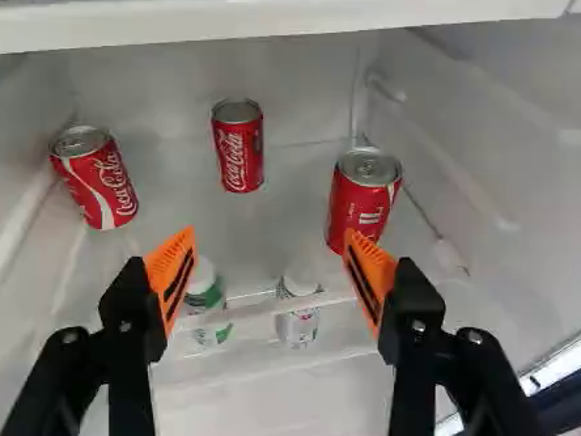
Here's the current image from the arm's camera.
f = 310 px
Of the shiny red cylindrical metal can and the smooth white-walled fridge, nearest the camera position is the smooth white-walled fridge.
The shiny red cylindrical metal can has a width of 5.4cm.
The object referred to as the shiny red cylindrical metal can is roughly 11.0cm long.
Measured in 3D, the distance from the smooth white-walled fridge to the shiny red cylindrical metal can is 24.8cm.
